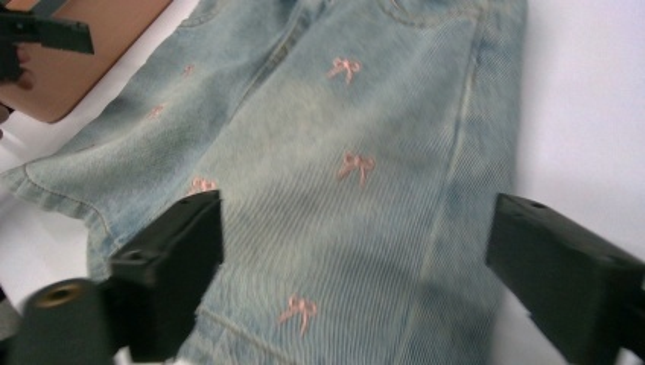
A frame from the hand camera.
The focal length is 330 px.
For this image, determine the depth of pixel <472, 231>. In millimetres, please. 152 mm.
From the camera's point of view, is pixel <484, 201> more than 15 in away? No.
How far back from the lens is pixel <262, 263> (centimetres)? 17.1 cm.
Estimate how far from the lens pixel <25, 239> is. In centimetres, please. 29.4 cm.
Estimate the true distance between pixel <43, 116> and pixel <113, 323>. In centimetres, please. 43.8 cm.
